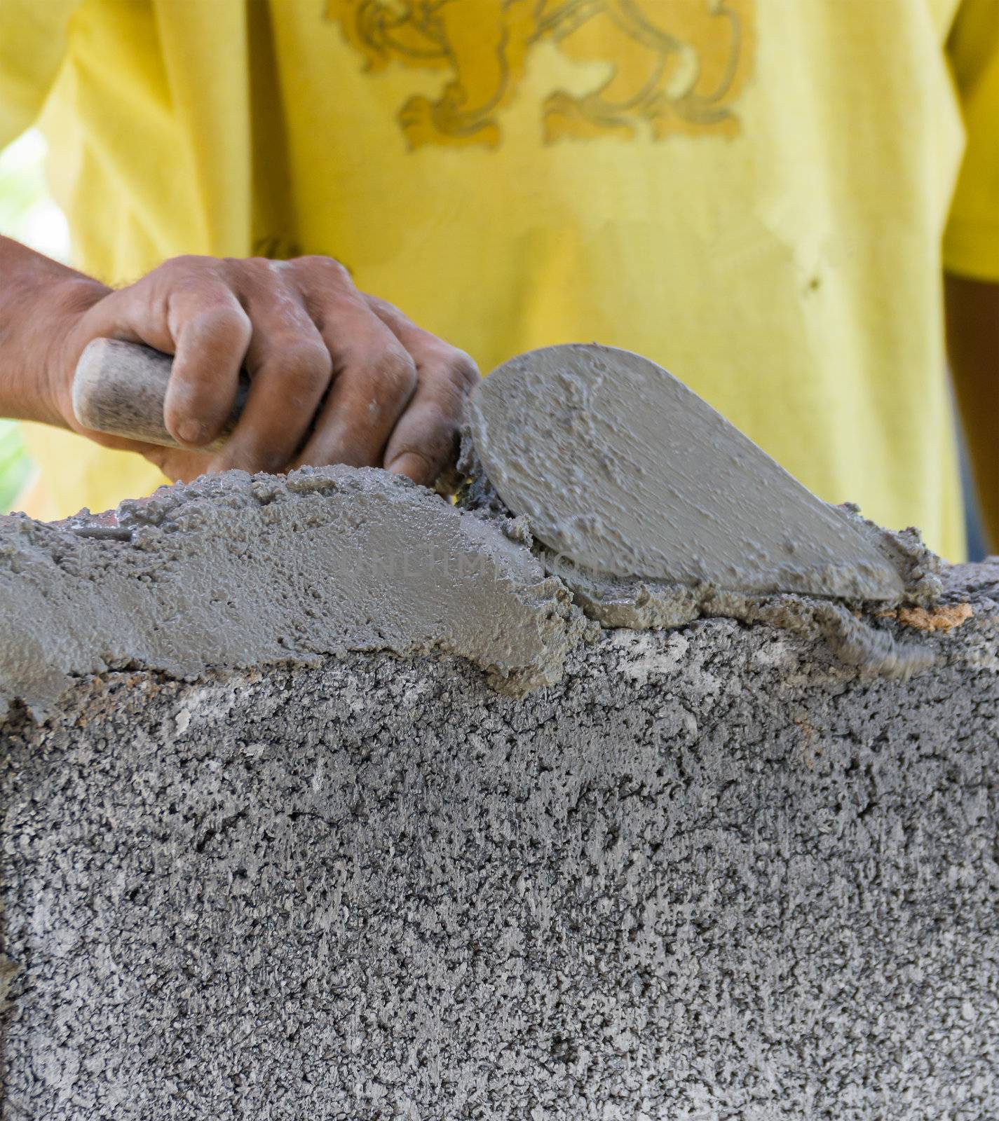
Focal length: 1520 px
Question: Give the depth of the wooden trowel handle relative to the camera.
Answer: 41.5 centimeters

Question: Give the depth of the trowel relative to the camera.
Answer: 39.7 centimeters

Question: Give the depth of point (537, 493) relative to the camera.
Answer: 39.3 centimeters

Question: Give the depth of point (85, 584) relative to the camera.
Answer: 35.3 centimeters

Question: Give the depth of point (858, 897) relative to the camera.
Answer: 41.3 centimeters

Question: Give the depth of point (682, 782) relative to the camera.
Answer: 40.0 centimeters

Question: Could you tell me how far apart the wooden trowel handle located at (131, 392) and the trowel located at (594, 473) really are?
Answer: 12.8 centimeters

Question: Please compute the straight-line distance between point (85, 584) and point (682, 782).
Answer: 16.0 centimeters

